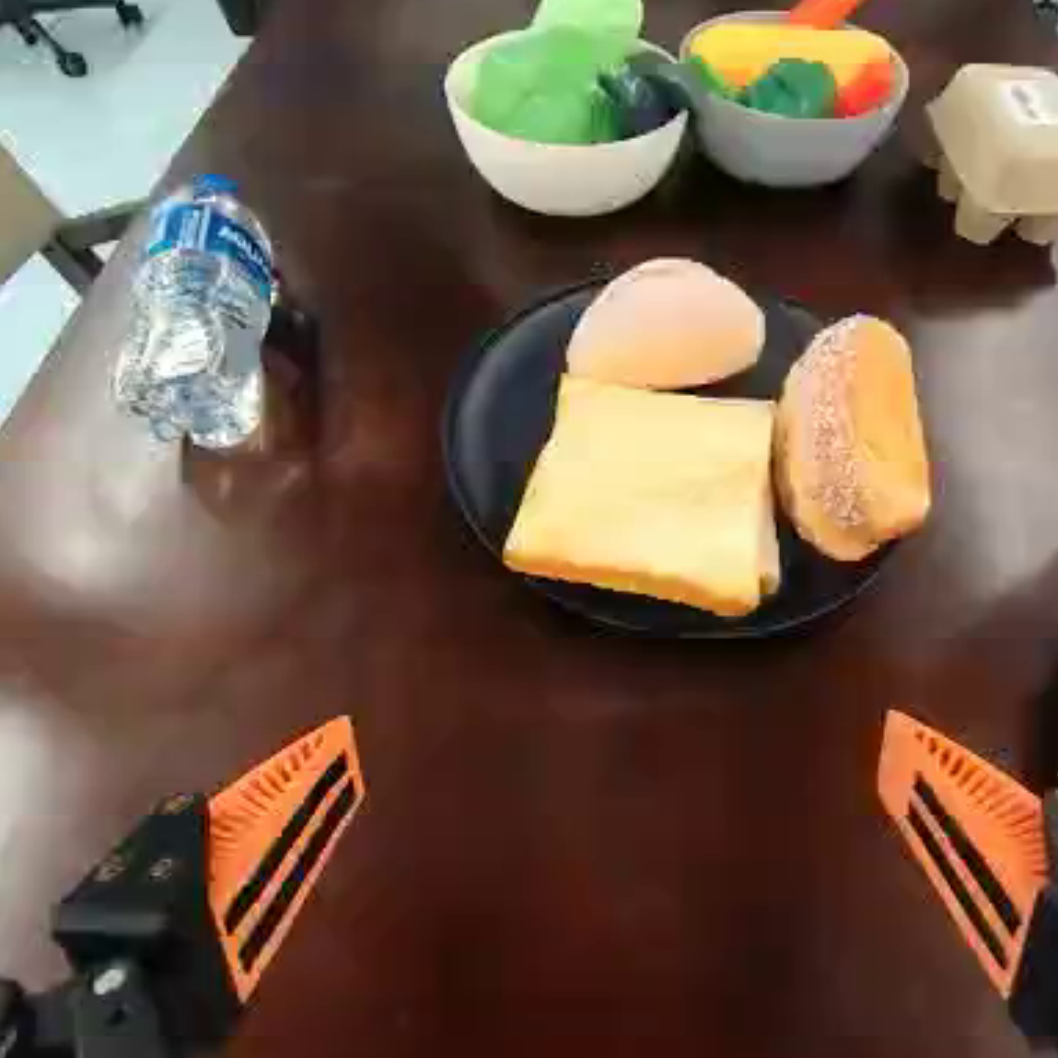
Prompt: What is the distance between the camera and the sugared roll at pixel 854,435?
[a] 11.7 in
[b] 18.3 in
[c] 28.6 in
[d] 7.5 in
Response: a

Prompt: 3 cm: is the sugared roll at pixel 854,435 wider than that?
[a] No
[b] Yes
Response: b

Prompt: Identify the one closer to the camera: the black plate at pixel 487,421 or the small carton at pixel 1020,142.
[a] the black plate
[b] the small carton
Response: a

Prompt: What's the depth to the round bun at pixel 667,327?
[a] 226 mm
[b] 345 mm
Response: b

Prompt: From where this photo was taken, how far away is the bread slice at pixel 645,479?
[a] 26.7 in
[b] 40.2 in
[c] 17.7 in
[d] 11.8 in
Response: d

